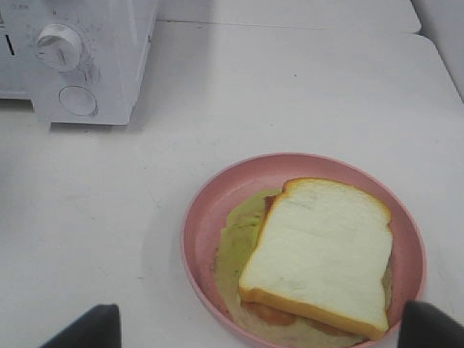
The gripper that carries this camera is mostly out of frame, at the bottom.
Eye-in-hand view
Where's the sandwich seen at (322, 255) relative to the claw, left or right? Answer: right
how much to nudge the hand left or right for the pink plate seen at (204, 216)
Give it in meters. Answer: left 0.044
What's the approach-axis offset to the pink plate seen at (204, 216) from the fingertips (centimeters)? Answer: 31.0
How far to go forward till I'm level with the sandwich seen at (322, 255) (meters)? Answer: 0.236
